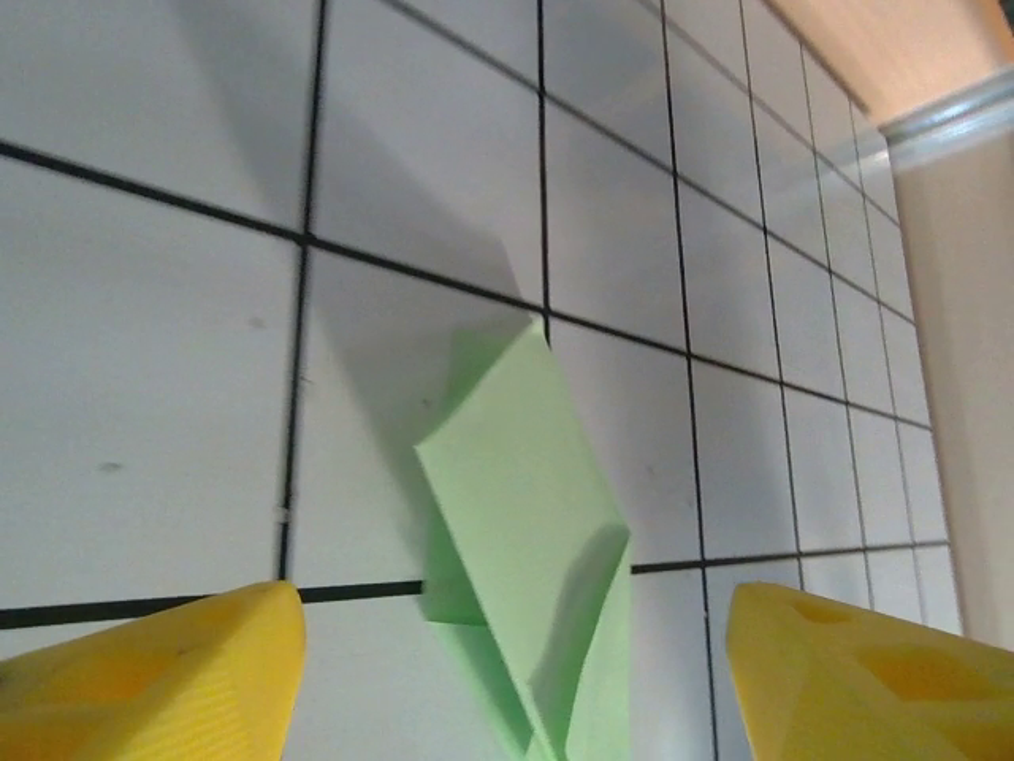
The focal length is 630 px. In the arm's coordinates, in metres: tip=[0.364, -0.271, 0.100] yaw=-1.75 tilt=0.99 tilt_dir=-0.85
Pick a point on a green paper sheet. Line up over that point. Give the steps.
Green paper sheet: at (526, 593)
Going straight down, the gripper lands at: (260, 583)
Offset right in the picture ≈ 0.091 m
Offset up in the picture ≈ -0.006 m
Picture right, in the arm's axes = (cos(yaw), sin(yaw)) = (cos(-1.75), sin(-1.75)) = (-0.178, -0.984)
Picture up, in the arm's axes = (-sin(yaw), cos(yaw)) = (0.984, -0.178)
Move = offset right * picture right + offset up * picture up = 0.091 * (-0.178, -0.984) + (-0.006) * (0.984, -0.178) = (-0.022, -0.088) m
New position = tip + move = (0.364, -0.271) + (-0.022, -0.088) = (0.342, -0.359) m
Distance to move = sqrt((-0.022)^2 + (-0.088)^2) = 0.091 m
Lined up before moving (within 0.02 m)? 0.091 >= 0.02, so no
